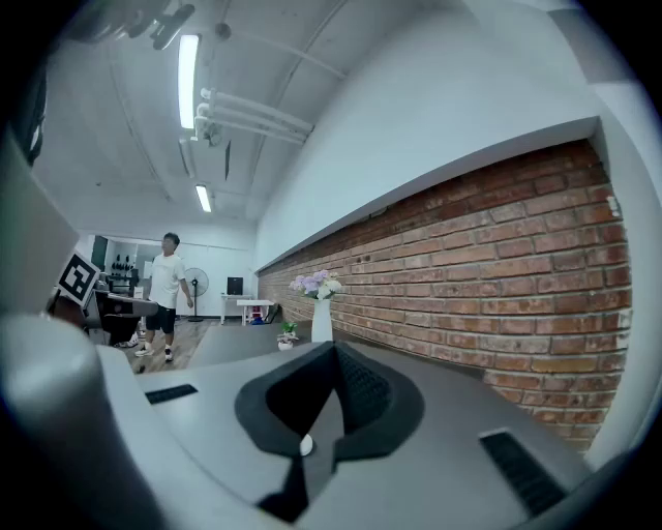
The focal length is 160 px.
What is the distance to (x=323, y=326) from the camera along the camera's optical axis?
646 mm

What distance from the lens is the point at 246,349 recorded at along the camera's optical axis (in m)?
0.597

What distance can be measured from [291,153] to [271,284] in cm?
216.5

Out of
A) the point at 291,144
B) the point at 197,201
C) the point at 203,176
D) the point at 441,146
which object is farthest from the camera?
the point at 197,201

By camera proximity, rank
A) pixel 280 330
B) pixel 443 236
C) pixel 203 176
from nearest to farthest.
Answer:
pixel 443 236
pixel 280 330
pixel 203 176

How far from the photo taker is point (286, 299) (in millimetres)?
1954

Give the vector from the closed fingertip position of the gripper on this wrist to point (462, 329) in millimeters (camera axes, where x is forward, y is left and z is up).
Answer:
(318, -445, -162)

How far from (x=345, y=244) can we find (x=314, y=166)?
0.799 meters

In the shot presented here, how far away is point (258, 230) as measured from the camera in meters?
3.998

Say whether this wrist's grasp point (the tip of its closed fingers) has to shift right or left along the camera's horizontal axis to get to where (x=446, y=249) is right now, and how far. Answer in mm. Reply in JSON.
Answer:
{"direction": "right", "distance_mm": 419}

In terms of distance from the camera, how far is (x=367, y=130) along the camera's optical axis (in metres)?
0.685

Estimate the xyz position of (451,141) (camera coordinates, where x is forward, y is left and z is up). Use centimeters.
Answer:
(35.4, -38.0, 40.9)

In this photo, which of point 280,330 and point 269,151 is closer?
point 280,330

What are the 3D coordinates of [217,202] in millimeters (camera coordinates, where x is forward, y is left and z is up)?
(3146, 2870, 1582)

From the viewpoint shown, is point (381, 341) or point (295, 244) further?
point (295, 244)

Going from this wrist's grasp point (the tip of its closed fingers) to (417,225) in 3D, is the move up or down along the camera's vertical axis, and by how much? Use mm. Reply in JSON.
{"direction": "up", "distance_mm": 230}

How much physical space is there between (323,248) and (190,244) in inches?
173.37

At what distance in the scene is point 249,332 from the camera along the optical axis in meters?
0.837

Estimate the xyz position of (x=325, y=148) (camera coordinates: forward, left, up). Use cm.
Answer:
(108.1, 7.7, 95.3)

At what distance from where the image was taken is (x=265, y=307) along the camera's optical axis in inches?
97.02

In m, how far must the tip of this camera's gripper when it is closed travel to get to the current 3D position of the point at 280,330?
0.964

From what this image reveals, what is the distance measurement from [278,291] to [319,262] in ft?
4.169

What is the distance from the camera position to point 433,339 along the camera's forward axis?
0.505 m

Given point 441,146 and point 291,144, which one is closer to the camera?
point 441,146

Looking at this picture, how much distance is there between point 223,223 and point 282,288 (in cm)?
341.2

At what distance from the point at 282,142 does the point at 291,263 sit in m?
1.688

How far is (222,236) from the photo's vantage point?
150.57 inches
